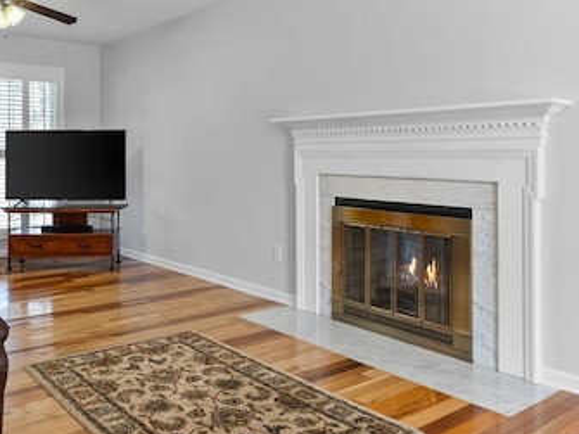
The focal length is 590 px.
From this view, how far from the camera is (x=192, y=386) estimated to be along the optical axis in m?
3.03

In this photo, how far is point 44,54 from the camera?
20.9 ft

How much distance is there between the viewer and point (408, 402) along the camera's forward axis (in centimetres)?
305

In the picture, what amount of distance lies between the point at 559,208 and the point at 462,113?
0.68 metres

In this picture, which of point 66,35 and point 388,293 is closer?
point 388,293

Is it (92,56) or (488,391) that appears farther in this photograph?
(92,56)

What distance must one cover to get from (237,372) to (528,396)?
1.43m

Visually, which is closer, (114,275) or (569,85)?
(569,85)

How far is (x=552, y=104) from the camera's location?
10.2 ft

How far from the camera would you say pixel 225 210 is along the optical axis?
17.5 feet

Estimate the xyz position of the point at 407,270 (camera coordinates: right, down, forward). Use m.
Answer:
(0.73, 0.33, 3.99)

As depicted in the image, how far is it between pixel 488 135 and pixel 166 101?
349 cm

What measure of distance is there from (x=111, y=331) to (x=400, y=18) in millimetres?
2797

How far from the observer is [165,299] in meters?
4.75

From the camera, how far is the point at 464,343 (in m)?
3.68

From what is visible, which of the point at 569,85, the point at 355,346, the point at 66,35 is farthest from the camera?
the point at 66,35

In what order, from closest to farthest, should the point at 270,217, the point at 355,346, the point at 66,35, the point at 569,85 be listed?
the point at 569,85
the point at 355,346
the point at 270,217
the point at 66,35

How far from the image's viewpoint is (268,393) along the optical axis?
3.01 meters

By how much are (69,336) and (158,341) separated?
60cm

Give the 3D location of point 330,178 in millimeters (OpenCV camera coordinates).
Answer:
(282, -282, 4328)

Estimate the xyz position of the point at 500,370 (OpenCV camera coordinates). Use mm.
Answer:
(1112, 818, 3519)

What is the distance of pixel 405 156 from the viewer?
3840 millimetres

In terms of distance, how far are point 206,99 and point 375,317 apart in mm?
2534
